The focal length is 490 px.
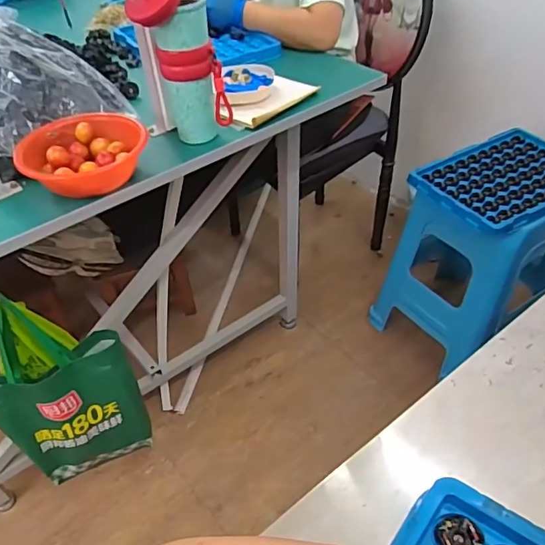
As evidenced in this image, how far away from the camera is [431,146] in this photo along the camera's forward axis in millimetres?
1750

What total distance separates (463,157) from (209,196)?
2.045ft

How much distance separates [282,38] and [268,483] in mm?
1010

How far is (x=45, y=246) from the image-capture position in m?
1.139

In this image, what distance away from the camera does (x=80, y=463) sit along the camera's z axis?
95.7cm

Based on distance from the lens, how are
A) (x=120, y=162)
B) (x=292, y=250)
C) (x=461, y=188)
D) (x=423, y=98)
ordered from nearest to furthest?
(x=120, y=162) → (x=461, y=188) → (x=292, y=250) → (x=423, y=98)

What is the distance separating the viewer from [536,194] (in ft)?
3.732

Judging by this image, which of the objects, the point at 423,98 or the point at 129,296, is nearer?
the point at 129,296

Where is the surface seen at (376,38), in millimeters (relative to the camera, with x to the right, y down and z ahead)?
(280, -621, 1456)

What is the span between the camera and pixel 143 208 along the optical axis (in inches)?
49.30

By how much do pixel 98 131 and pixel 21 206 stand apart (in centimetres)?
17.8

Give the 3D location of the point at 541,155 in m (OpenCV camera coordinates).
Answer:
(0.644, -0.269, 1.255)

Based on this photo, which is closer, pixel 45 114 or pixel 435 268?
pixel 45 114

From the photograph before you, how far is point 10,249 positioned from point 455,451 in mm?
649

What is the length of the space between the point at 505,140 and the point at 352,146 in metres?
0.408

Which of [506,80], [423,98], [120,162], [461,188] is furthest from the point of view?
[423,98]

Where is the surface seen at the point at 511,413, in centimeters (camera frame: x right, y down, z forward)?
(21.4, 12.8, 43.6)

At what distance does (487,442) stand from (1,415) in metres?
0.812

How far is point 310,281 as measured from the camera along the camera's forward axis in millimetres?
1631

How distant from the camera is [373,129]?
1.518 meters

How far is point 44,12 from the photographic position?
160.1cm

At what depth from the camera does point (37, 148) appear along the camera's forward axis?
787 millimetres

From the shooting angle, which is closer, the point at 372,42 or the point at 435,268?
the point at 372,42
